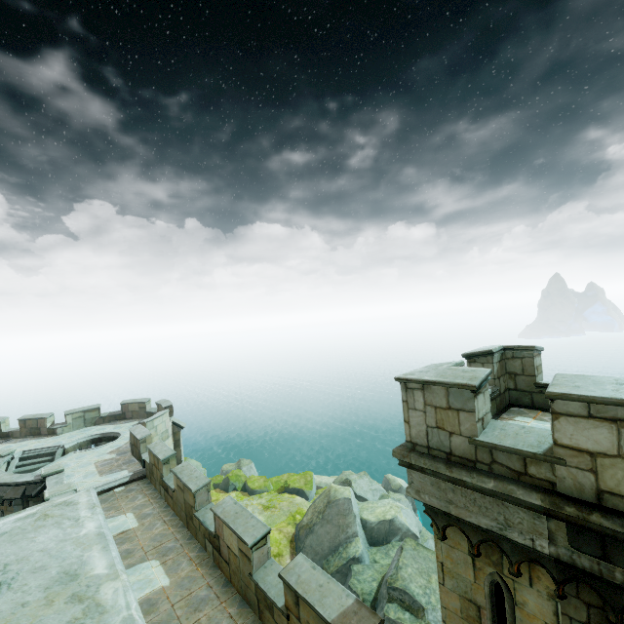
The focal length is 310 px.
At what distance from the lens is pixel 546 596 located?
417 cm

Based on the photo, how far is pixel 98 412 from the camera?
24.7m

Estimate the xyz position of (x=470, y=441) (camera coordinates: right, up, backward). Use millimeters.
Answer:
(2295, -1871, -4520)

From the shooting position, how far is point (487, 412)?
15.7 feet

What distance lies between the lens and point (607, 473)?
3451mm

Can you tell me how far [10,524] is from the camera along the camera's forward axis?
1398mm

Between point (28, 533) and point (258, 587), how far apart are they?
842 centimetres

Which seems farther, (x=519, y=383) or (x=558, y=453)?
(x=519, y=383)

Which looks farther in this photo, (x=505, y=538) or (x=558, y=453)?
(x=505, y=538)

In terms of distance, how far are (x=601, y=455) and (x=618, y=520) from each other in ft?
2.05

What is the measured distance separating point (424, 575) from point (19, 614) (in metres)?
23.0

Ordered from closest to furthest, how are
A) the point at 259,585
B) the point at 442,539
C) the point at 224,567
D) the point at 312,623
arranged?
1. the point at 442,539
2. the point at 312,623
3. the point at 259,585
4. the point at 224,567

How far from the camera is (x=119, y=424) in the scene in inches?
952

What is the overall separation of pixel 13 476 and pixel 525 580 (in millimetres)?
22523

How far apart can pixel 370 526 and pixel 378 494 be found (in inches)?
232

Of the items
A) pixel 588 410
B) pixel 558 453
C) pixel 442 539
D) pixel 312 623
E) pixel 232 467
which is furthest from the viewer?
pixel 232 467

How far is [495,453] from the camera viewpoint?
4320 mm

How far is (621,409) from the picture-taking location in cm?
333

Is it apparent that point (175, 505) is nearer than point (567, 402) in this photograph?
No

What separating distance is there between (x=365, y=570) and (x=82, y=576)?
991 inches

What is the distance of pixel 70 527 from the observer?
1344mm

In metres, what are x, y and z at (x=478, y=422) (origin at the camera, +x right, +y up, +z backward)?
(2.42, -1.61, -4.54)

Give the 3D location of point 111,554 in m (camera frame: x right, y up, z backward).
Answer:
(-0.76, -0.92, -1.19)
